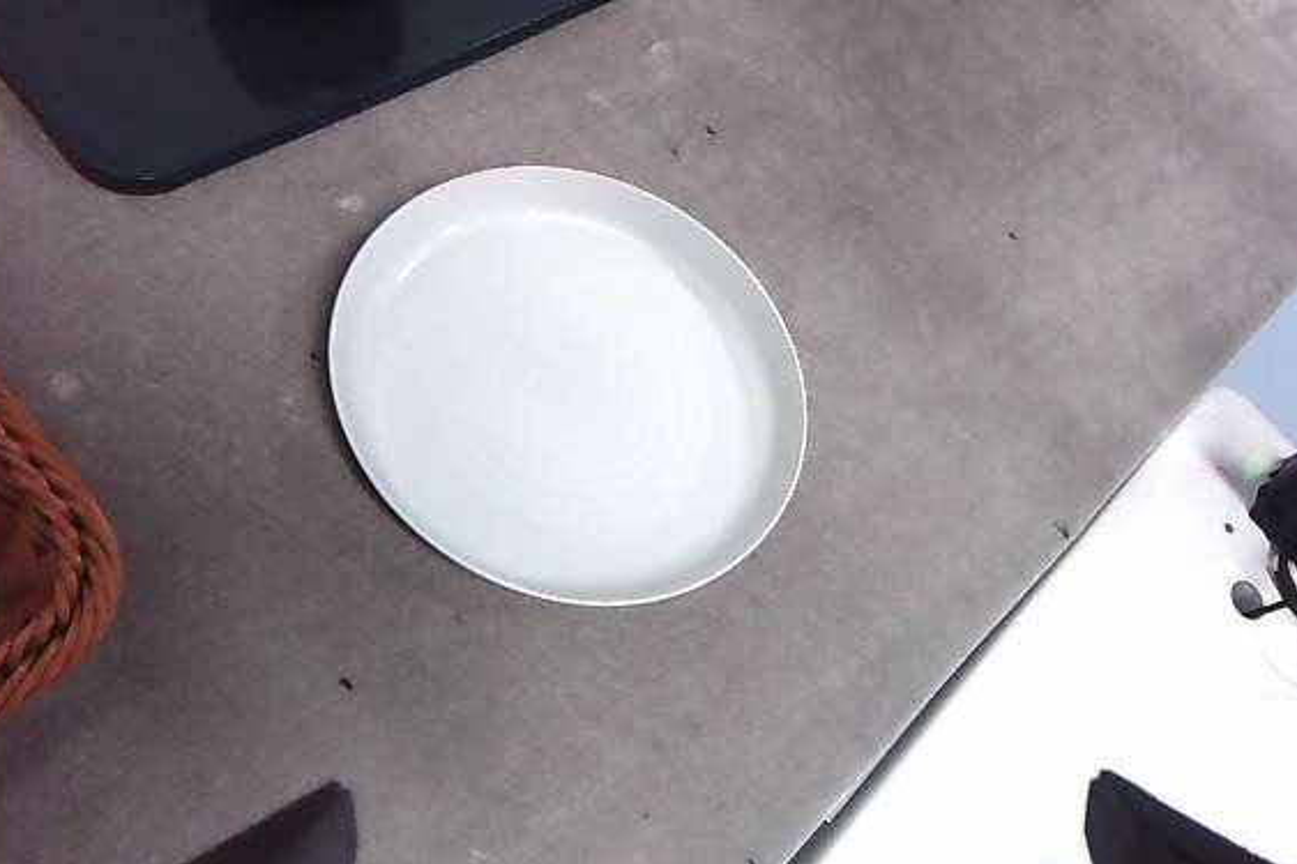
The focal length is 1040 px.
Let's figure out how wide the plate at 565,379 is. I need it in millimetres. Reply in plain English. Around 188 millimetres across.
